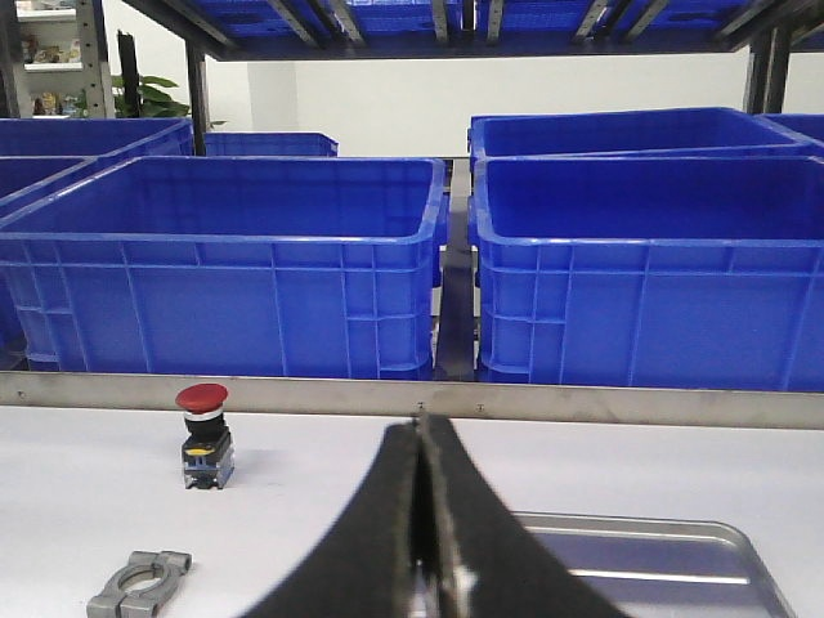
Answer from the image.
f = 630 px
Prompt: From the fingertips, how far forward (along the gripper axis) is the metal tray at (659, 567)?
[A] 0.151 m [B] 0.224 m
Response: B

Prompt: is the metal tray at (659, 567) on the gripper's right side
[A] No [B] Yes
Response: B

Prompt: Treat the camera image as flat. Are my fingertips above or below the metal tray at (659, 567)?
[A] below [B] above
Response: B

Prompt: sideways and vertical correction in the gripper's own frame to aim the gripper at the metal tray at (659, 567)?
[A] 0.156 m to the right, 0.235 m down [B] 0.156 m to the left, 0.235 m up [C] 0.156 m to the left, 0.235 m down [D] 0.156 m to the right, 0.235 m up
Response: A

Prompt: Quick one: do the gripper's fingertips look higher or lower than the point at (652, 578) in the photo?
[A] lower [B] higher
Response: B

